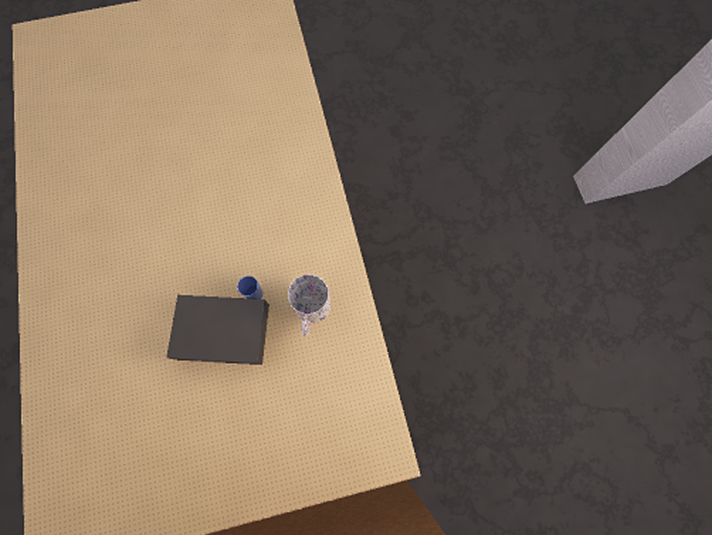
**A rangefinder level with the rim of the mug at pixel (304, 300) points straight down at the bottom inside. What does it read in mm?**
115

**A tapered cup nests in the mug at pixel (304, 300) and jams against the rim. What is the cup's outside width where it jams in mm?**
86

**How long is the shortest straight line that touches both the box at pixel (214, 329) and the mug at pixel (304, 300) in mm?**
62

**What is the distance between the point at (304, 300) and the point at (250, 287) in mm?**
138

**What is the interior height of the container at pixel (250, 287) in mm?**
71

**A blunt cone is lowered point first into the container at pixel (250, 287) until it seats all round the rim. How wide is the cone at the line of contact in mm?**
46

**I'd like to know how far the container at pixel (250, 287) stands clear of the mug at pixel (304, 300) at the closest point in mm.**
79

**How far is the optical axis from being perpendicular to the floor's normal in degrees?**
73

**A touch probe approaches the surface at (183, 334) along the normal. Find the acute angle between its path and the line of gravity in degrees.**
0

